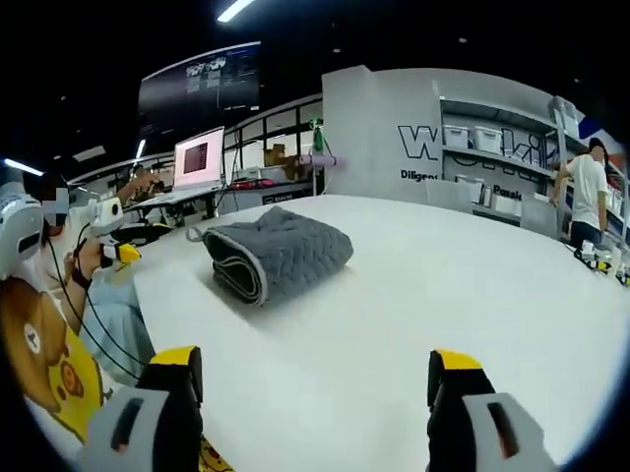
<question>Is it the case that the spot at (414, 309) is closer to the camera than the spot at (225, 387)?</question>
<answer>no</answer>
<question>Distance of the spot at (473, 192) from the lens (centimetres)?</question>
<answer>161.7 centimetres</answer>
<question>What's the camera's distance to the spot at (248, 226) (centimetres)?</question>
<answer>34.0 centimetres</answer>
